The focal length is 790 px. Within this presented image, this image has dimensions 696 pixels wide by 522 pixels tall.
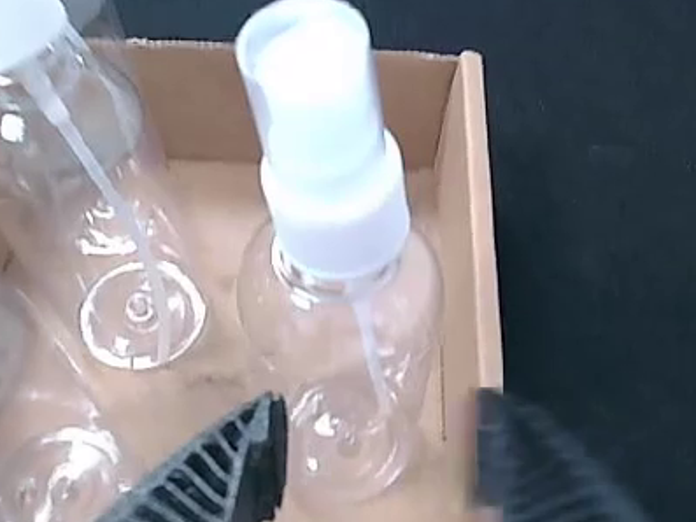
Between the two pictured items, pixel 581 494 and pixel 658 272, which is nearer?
pixel 581 494

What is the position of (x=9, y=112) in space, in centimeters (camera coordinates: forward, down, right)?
(16.2, -2.9, -6.6)

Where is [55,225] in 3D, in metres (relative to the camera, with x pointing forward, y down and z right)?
(0.185, -0.008, -0.066)

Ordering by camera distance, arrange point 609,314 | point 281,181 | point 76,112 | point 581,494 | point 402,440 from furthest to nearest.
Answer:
1. point 609,314
2. point 402,440
3. point 76,112
4. point 281,181
5. point 581,494

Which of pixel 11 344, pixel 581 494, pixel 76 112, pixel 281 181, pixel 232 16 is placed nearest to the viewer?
pixel 581 494

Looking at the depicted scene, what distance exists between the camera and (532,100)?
0.29 metres

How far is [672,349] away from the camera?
23.8 cm

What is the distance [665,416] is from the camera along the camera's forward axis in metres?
0.23

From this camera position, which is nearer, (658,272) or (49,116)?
(49,116)

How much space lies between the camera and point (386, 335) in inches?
6.01

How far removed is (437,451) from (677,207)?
0.394ft

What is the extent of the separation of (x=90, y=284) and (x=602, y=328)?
0.492ft

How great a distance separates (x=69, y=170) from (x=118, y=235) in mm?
23

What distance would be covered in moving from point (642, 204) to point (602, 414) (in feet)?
0.26

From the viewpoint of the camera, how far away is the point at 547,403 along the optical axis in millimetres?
231

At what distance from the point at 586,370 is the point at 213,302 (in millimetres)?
117

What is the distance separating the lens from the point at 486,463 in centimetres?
11.2

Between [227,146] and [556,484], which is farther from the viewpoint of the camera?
[227,146]

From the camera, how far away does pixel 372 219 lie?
0.419 ft

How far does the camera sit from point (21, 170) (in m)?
0.17

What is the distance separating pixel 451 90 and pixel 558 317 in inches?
3.12

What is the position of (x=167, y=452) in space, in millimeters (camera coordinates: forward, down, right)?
(225, 55, -51)

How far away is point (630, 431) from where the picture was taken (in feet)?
0.74
